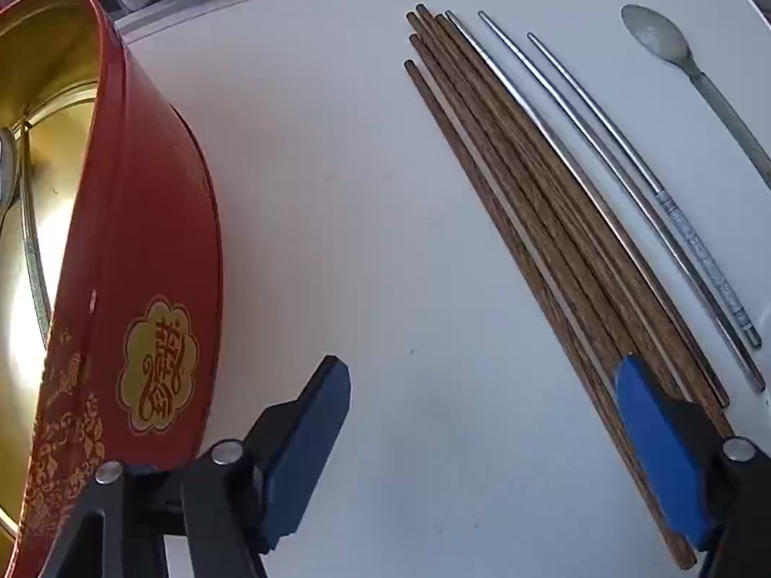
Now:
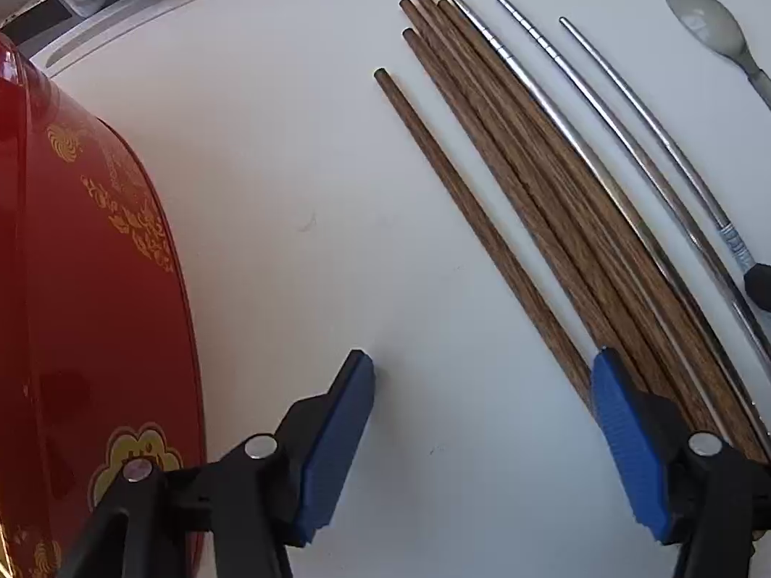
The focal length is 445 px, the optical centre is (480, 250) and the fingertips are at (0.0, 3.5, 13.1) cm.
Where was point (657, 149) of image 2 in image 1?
[608, 137]
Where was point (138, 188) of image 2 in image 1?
[194, 156]
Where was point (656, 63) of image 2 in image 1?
[610, 69]
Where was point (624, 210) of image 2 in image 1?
[585, 187]
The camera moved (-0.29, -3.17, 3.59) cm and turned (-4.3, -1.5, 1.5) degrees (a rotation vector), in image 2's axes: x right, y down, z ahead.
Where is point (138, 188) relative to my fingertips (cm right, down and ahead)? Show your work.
In image 1: (194, 156)
Lens distortion: too large to triangulate
Estimated depth ≈ 12.0 cm
Right of the camera ≈ -11.9 cm
Down from the camera ≈ -2.1 cm
From the fingertips = (right, down, depth) − fingertips = (-11.9, -2.1, 12.0) − (0.0, 3.5, 13.1) = (-11.9, -5.6, -1.1) cm
Would closing now pinch that exact spot? no
